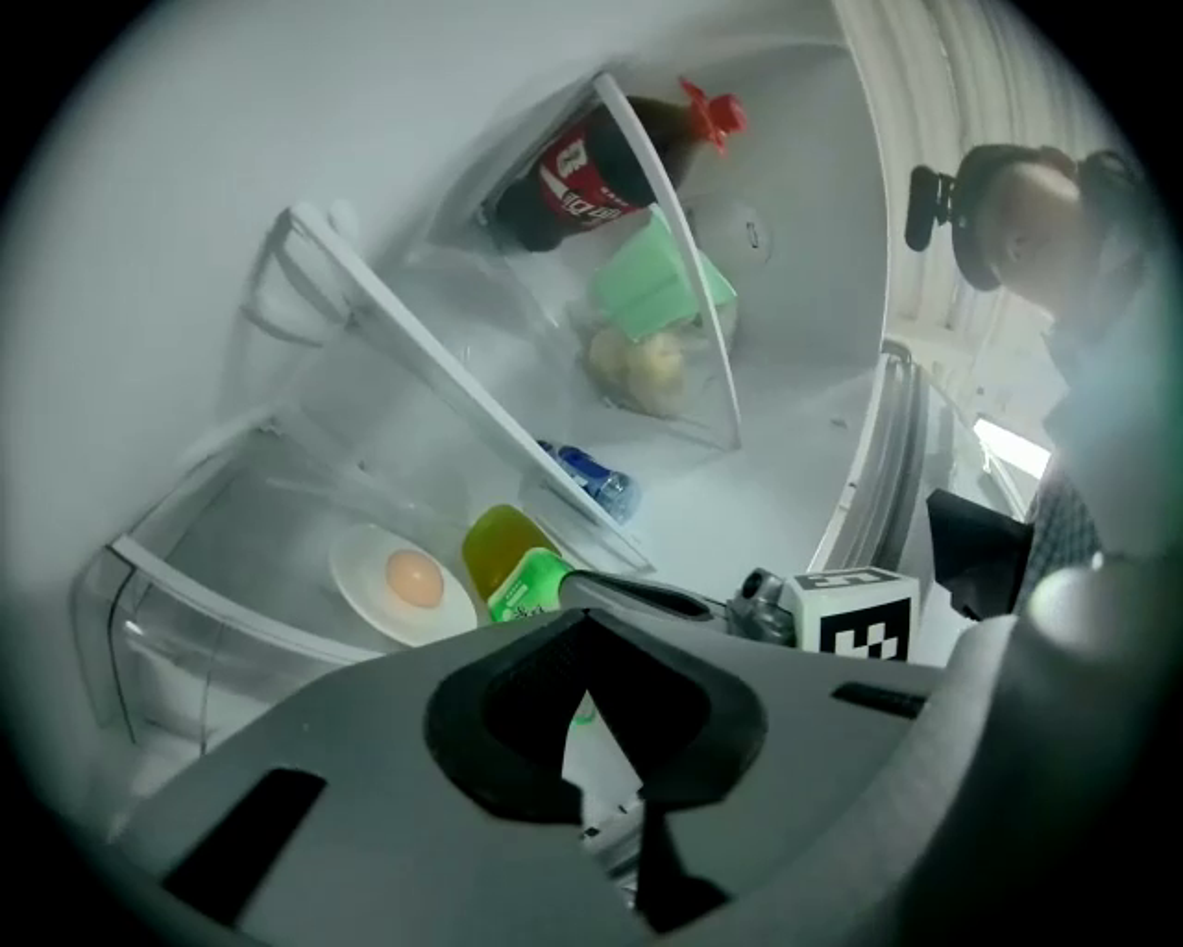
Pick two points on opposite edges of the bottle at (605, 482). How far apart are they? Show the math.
Physical span ~ 14.0 cm
Edges: (565, 446), (635, 509)
Span in pixels = sqrt((635 - 565)**2 + (509 - 446)**2) = 94 px
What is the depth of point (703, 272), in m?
0.192
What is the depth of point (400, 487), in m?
0.359
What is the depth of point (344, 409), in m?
0.280
